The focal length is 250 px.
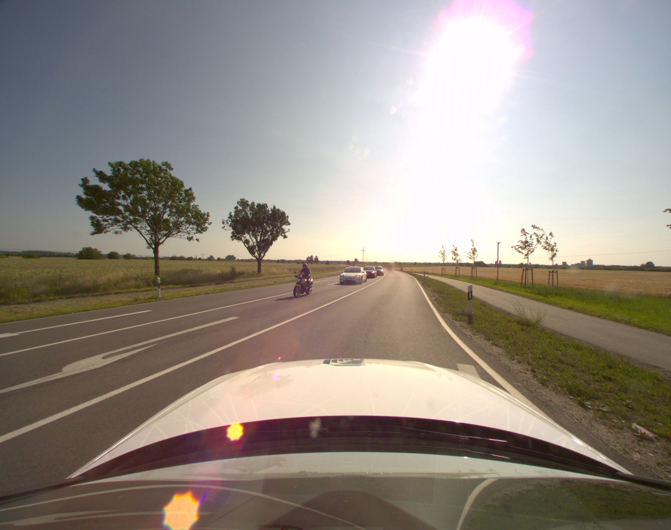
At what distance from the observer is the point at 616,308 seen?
1131 centimetres

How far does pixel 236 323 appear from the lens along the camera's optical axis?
6548 mm

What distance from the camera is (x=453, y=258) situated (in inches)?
1754

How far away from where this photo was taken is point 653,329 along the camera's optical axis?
24.2 feet

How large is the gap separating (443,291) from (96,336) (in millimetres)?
15069

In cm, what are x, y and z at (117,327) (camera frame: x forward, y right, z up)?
(613, -544, -155)

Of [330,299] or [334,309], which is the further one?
[330,299]

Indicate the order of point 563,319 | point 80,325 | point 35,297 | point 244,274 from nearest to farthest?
point 80,325
point 563,319
point 35,297
point 244,274

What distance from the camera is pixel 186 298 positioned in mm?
11911

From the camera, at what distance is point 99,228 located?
57.2ft

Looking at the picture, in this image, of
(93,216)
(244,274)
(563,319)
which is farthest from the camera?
(244,274)

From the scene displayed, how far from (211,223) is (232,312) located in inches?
698

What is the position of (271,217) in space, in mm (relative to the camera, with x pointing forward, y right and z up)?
(30583, -8401, 5570)

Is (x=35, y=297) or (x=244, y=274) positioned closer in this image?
(x=35, y=297)

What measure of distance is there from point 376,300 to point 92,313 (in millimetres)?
10125

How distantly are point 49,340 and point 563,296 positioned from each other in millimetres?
21681

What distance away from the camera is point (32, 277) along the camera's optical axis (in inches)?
686

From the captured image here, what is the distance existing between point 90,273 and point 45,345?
71.0 ft

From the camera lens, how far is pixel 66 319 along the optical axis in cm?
723

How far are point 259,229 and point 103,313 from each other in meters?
23.9

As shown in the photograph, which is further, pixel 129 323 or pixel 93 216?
pixel 93 216

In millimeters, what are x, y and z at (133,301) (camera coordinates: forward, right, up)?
(10782, -8894, -1588)

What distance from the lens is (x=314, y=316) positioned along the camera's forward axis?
745 centimetres
